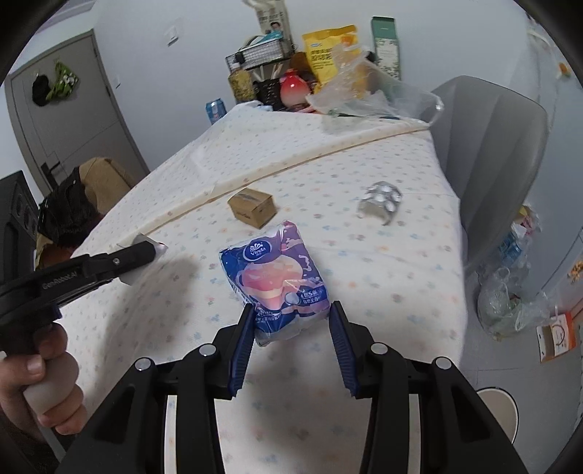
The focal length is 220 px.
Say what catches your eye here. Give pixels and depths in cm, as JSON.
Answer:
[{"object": "blue Vinda tissue pack", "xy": [275, 276], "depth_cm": 12.8}]

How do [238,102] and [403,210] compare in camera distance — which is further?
[238,102]

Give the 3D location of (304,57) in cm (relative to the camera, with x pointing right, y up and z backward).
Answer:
(5.0, 77.1, -64.7)

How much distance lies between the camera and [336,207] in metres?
0.248

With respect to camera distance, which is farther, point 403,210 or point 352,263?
point 403,210

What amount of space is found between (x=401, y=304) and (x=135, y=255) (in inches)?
8.41

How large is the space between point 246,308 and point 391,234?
0.157 m

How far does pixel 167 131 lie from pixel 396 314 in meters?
1.645

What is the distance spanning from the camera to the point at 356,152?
33.6 centimetres

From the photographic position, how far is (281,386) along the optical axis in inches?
5.24

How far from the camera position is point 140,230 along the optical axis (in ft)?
0.955

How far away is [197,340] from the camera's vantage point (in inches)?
6.64

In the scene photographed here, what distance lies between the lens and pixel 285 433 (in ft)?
0.358

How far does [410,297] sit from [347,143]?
28.9 centimetres

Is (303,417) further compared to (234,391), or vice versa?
(303,417)

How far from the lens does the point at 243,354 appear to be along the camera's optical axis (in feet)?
0.286

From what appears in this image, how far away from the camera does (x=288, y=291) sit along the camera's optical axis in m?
0.121

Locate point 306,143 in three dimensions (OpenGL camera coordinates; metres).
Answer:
(0.028, 0.204, -0.394)
